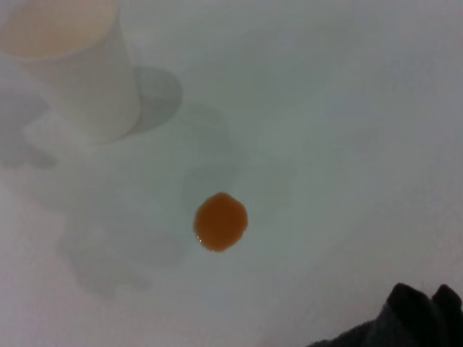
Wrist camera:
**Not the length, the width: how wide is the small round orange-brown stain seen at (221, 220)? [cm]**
about 3.3 centimeters

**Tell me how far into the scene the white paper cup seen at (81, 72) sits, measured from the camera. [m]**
about 0.254 meters

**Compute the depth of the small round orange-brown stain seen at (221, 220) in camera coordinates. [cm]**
about 26.1 centimeters

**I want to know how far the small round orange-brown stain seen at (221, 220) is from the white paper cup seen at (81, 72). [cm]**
about 11.8 centimeters

